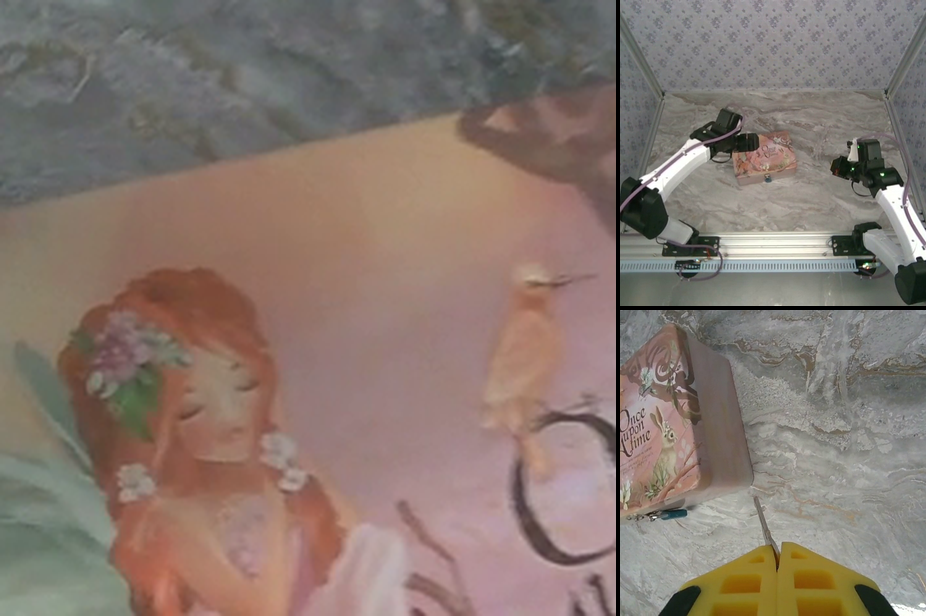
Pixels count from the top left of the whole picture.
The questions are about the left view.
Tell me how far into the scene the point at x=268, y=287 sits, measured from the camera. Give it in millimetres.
168 millimetres
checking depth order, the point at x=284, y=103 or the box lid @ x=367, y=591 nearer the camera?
The box lid @ x=367, y=591
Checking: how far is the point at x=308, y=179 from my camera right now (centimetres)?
17.4 centimetres
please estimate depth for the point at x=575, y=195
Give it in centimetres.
18.6 centimetres
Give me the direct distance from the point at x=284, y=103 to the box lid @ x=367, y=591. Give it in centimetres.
14.4 centimetres
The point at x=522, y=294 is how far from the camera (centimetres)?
18.0 centimetres
